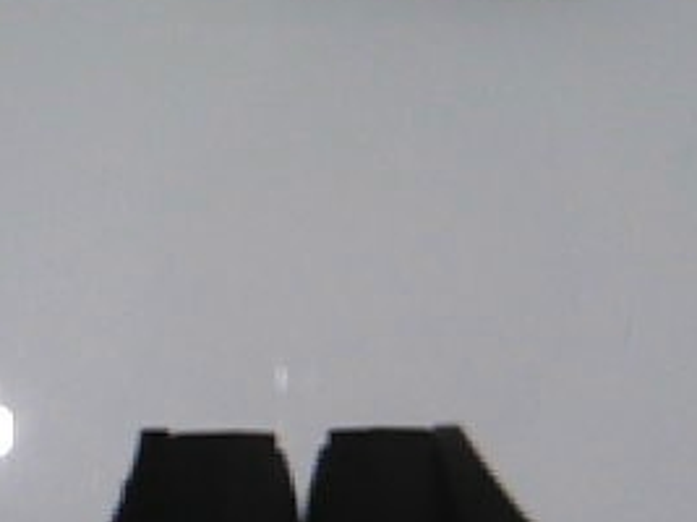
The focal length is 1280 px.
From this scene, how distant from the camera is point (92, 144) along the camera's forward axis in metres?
0.452

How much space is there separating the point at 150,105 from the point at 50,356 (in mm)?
113

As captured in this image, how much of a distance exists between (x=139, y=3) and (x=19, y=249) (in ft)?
0.425

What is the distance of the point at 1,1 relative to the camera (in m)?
0.498

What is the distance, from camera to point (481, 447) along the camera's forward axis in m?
0.385

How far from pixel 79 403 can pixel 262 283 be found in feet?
0.234

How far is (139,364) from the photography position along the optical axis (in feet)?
1.298

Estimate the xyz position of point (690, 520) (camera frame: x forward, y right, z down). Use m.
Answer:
(0.375, 0.096, 0.073)

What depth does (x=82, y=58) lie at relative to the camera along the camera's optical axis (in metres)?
0.480

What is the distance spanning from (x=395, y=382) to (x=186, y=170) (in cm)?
11.0

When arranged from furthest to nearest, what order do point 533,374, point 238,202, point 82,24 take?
point 82,24 → point 238,202 → point 533,374

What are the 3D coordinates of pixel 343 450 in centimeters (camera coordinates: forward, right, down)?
(11.6, -0.1, 1.7)

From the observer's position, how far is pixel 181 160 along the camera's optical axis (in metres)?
0.449

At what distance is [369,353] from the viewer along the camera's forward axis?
0.404 metres

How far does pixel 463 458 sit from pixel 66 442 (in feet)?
0.925

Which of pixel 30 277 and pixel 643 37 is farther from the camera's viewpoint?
pixel 643 37

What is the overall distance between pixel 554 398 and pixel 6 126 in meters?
0.214

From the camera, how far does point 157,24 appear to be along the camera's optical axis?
494mm

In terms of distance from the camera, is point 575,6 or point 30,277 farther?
point 575,6

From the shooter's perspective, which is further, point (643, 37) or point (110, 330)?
point (643, 37)

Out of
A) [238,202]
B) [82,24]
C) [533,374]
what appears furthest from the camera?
[82,24]

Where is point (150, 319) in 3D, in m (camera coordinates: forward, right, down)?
(0.406, -0.063, 0.019)

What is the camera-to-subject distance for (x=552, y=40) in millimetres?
501
